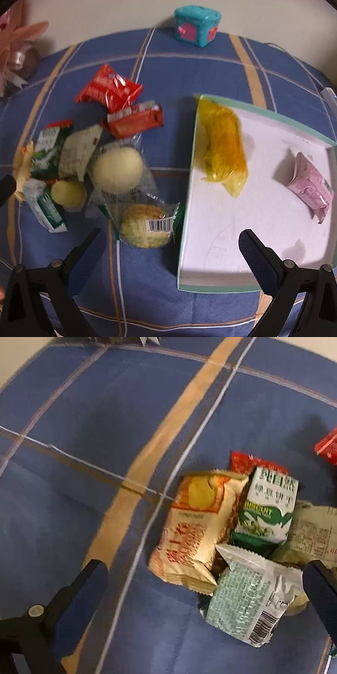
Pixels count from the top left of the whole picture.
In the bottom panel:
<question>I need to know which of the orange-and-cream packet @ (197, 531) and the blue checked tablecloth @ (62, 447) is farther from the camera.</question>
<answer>blue checked tablecloth</answer>
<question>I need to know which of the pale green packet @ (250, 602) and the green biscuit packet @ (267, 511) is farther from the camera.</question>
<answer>green biscuit packet</answer>
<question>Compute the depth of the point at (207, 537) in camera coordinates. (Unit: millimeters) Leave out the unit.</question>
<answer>158</answer>
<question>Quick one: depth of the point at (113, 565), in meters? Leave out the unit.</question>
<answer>0.20</answer>
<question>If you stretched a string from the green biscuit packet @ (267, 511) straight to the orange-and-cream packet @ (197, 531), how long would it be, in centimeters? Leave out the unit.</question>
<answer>6</answer>
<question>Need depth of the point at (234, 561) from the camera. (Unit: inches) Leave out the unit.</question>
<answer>6</answer>
